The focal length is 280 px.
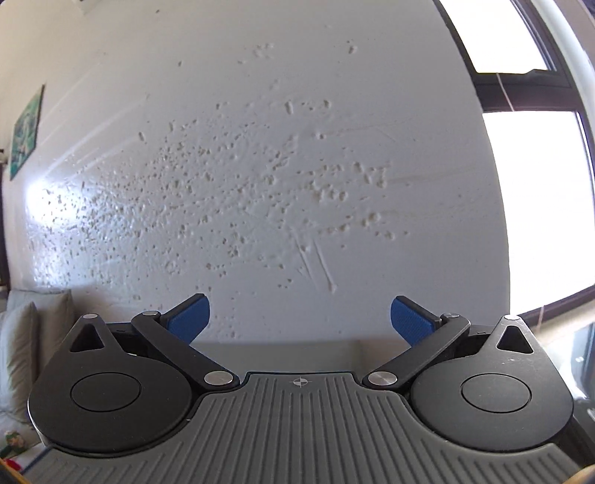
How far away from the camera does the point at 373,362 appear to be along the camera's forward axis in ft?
1.77

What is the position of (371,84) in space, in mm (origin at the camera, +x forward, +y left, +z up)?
(508, -140, 320)

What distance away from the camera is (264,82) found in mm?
560

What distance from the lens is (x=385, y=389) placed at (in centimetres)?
5.7

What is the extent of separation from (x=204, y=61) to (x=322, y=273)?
618mm

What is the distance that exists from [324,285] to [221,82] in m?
0.54

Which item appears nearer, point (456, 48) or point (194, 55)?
point (456, 48)

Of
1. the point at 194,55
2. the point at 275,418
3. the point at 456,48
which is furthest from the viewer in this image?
the point at 194,55

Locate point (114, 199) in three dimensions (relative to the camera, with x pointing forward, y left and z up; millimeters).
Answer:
(691, 575, 115)

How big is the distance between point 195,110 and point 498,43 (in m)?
0.83

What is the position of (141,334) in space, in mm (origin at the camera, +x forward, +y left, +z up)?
(71, 50, -30)

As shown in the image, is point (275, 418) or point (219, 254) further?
point (219, 254)

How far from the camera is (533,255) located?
0.54 m

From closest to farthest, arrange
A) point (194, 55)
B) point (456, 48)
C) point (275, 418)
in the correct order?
1. point (275, 418)
2. point (456, 48)
3. point (194, 55)

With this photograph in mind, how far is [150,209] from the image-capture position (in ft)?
2.15

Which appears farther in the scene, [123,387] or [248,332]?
[248,332]

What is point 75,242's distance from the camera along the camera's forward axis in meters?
0.76

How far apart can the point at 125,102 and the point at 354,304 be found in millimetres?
883

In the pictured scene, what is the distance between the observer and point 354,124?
52.3cm

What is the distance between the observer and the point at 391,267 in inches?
20.69

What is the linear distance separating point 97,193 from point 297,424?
3.160 ft

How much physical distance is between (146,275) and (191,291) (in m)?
0.16

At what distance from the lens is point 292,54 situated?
540mm
